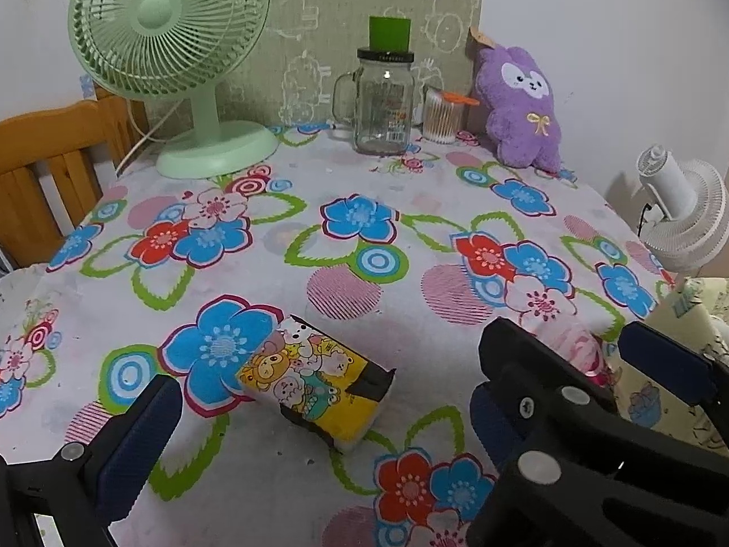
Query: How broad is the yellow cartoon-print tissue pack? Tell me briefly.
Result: About 5.1 centimetres.
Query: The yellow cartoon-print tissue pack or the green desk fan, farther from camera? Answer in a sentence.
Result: The green desk fan is farther.
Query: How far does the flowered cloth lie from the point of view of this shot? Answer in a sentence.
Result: The flowered cloth sits about 13.3 centimetres away.
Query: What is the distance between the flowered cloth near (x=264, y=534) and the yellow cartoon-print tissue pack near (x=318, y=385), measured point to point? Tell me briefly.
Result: About 8.3 centimetres, straight-line.
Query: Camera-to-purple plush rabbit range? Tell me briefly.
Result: About 39.8 centimetres.
